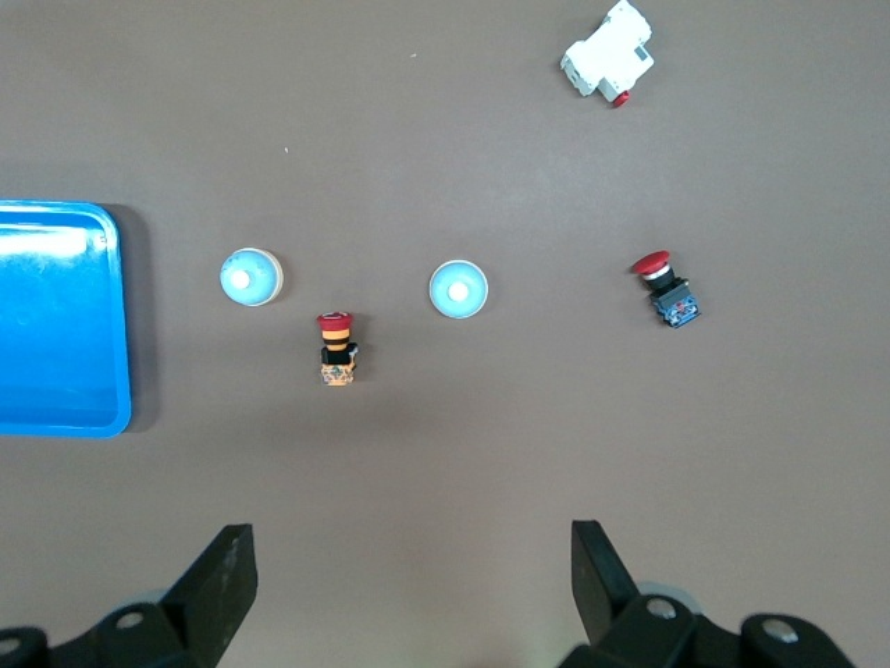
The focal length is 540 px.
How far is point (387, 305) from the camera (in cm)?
60.4
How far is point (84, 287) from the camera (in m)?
0.61
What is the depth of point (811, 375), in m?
0.60
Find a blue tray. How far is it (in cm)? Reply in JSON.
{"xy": [63, 333], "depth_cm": 61.8}
